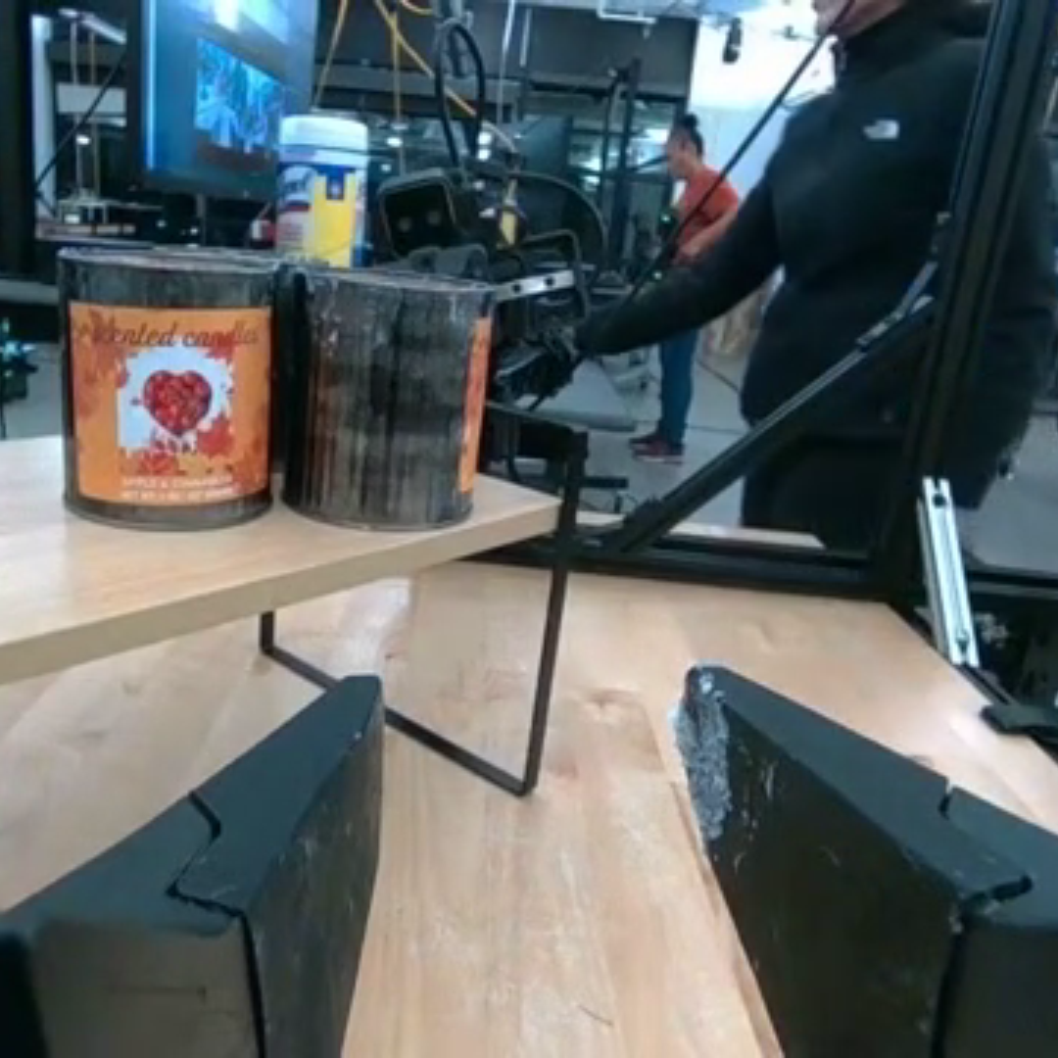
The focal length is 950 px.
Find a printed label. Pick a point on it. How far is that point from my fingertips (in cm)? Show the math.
Where the fingertips would meet: at (527, 705), depth ≈ 11.0 cm
Printed label: at (168, 362), depth ≈ 31.0 cm
Ahead = object depth - fingertip depth = 31.0 - 11.0 = 20.0 cm
Right of the fingertips ≈ -9.8 cm
Down from the fingertips ≈ -7.7 cm
Straight-line distance = sqrt(ahead^2 + right^2 + down^2) = sqrt(20.0^2 + (-9.8)^2 + (-7.7)^2) = 23.6 cm
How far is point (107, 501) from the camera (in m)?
0.325
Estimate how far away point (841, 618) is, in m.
0.727
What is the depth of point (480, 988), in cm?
33.6
